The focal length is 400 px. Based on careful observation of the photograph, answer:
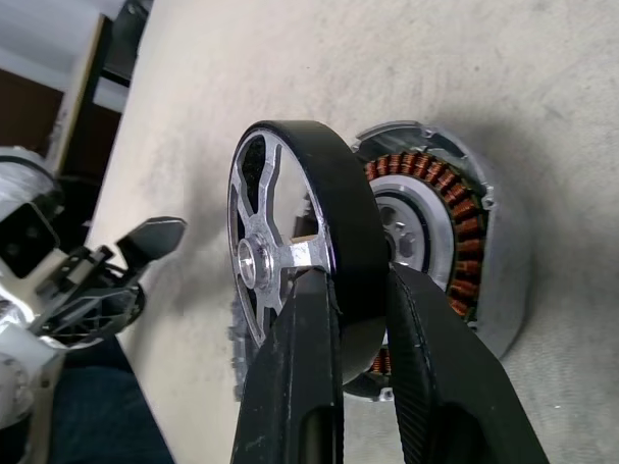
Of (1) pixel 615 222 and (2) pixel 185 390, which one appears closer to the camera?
(1) pixel 615 222

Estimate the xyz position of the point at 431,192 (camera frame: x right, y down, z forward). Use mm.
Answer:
(40, -13, 131)

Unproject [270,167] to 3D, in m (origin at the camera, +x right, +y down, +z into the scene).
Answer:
(-0.012, -0.020, 0.129)

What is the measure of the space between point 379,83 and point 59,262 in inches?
9.08

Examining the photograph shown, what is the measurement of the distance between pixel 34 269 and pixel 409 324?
0.27 metres

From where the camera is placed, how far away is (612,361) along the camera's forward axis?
4.06 inches

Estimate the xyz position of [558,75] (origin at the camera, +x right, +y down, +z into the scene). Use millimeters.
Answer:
(82, -51, 132)

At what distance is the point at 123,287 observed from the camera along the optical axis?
10.68 inches

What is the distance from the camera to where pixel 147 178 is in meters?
0.45

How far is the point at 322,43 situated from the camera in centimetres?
24.1

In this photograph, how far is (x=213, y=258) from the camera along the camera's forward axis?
293 millimetres

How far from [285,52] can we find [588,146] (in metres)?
0.21

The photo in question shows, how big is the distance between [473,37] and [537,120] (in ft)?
0.17

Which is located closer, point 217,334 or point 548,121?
point 548,121

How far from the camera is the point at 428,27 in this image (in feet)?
0.60

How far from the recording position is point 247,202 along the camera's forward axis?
0.459 ft

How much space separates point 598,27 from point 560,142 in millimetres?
38

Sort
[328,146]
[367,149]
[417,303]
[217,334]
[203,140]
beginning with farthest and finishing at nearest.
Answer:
1. [203,140]
2. [217,334]
3. [367,149]
4. [328,146]
5. [417,303]

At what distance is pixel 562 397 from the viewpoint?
0.360 ft

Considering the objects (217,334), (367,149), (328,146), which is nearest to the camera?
(328,146)

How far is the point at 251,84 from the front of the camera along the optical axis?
30.5 centimetres

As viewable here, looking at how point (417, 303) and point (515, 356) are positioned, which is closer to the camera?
point (417, 303)

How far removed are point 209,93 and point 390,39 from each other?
8.48 inches
